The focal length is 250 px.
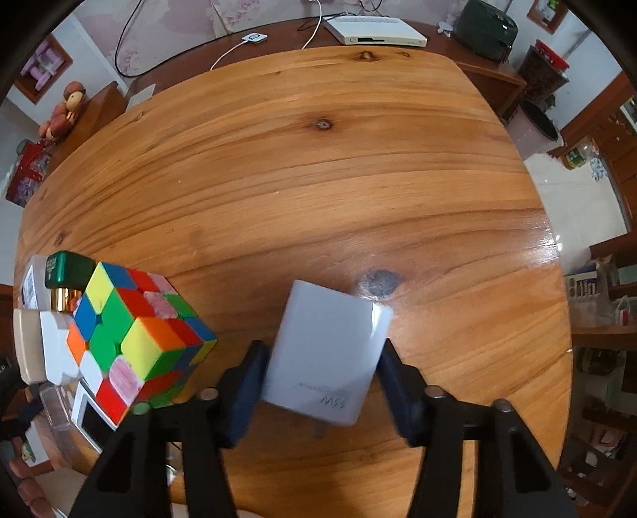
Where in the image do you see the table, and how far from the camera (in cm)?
(318,179), 13.5 cm

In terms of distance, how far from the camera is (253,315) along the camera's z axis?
0.410ft

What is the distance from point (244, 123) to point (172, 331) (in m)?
0.144

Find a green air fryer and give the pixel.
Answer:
(485, 29)

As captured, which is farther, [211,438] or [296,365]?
[296,365]

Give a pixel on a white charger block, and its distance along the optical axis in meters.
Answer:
[327,351], 0.093 meters

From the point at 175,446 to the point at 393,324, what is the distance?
0.162 meters

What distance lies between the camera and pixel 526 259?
0.424 feet

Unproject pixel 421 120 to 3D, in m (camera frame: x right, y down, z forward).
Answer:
(0.074, -0.119, 0.143)

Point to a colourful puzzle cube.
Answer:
(131, 339)

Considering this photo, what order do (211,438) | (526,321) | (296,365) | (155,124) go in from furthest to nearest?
(155,124) → (526,321) → (296,365) → (211,438)

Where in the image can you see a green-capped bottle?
(69, 271)

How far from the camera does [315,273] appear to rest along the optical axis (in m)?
0.128

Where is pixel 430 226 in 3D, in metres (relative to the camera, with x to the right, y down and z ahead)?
(0.063, -0.032, 0.132)

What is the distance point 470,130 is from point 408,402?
7.85 inches

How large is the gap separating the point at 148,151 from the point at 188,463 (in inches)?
8.27

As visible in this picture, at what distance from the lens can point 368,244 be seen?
0.427 feet

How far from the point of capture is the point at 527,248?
130 mm

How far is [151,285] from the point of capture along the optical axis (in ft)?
0.334

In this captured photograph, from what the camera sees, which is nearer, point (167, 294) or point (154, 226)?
point (167, 294)

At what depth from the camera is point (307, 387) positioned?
9.2 centimetres

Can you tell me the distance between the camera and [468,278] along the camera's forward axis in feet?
0.418
